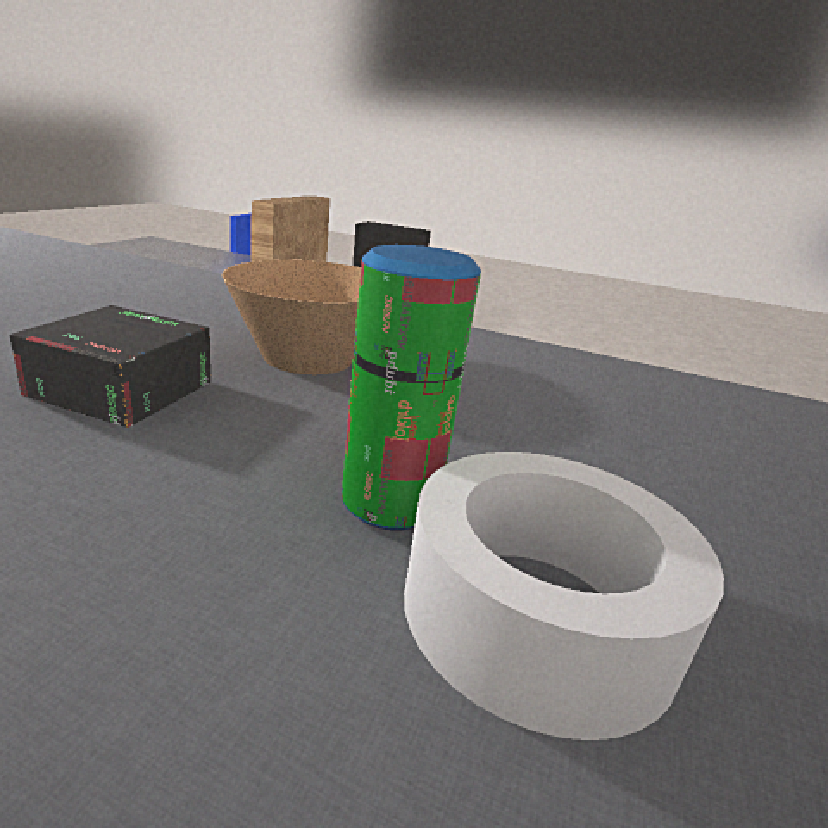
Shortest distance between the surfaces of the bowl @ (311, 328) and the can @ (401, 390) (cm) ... 12.4
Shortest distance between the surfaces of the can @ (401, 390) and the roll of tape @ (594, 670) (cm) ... 1.2
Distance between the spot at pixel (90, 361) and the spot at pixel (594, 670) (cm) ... 31.5
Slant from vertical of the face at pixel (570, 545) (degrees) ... 0
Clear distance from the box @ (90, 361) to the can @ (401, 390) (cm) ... 14.9
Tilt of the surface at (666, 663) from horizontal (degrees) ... 89
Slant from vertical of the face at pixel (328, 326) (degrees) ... 26
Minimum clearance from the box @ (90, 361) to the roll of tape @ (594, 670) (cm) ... 20.5
